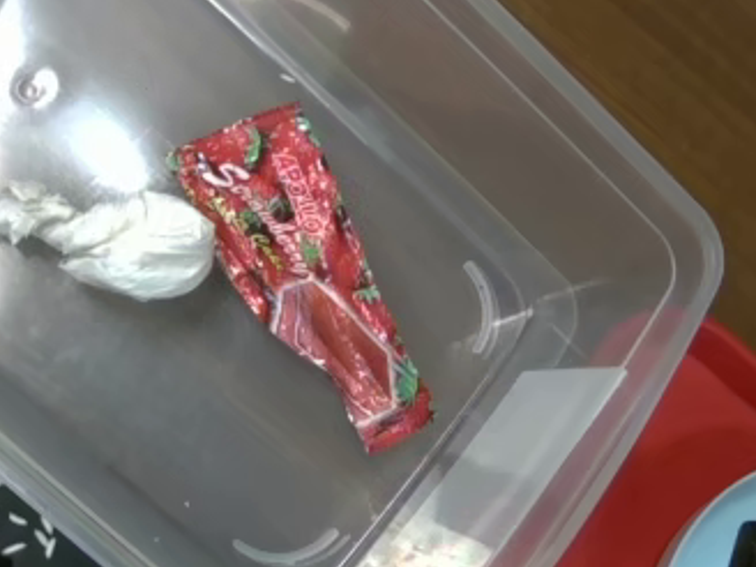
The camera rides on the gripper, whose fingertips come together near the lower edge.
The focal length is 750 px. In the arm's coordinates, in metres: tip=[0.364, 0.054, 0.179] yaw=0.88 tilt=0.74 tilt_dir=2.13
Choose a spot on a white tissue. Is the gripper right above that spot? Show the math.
White tissue: pixel (134, 245)
Where the gripper would land: (224, 505)
Offset right in the picture ~ -0.037 m
Offset up in the picture ~ 0.084 m
Picture right, in the arm's axes = (cos(yaw), sin(yaw)) = (cos(0.88), sin(0.88)) = (0.637, 0.771)
Picture up, in the arm's axes = (-sin(yaw), cos(yaw)) = (-0.771, 0.637)
Move = offset right * picture right + offset up * picture up = -0.037 * (0.637, 0.771) + 0.084 * (-0.771, 0.637) = (-0.088, 0.025) m
Goal = tip + move = (0.364, 0.054) + (-0.088, 0.025) = (0.276, 0.079) m
Distance to move = sqrt((-0.088)**2 + 0.025**2) = 0.091 m
Lined up (within 0.02 m)? 0.091 >= 0.02, so no
